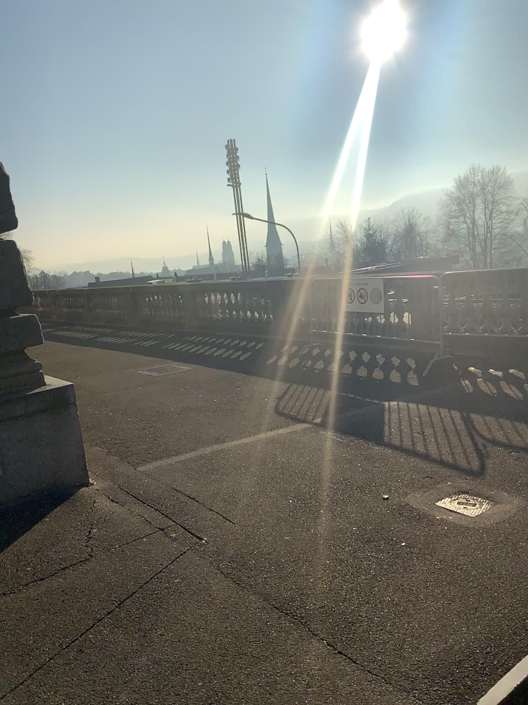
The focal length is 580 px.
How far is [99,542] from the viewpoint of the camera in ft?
10.4

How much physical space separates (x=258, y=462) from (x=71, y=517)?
4.42ft

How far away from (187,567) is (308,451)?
172 centimetres

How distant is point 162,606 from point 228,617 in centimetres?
32

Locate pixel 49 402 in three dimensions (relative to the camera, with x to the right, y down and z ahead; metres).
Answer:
(-1.43, 0.38, 3.90)

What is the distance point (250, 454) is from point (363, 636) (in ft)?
7.33

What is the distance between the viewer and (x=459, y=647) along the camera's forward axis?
215cm

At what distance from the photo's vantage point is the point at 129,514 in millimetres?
3480

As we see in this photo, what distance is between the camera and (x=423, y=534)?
301 centimetres

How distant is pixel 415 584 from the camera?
258 cm

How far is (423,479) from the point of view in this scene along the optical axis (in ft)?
12.2

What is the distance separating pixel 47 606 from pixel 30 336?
1.87m

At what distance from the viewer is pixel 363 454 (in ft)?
14.2

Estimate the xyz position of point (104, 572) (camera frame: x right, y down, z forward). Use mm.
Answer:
(-778, 1120, 2859)

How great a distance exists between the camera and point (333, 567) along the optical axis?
2.77m

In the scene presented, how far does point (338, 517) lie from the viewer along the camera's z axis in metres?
3.27

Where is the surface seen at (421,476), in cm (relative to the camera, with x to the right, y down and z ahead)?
(102, 85, 377)
